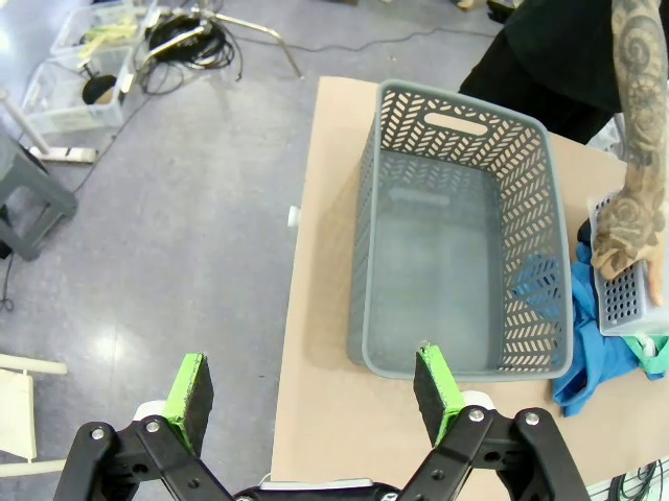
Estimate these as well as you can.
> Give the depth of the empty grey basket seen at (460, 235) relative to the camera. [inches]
approximately 19 in
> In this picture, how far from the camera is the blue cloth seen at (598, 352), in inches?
approximately 16 in
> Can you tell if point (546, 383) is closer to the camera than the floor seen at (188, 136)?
yes
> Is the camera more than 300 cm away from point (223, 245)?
no
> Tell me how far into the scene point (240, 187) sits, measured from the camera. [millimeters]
approximately 1379 mm
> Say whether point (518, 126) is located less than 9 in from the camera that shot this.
no
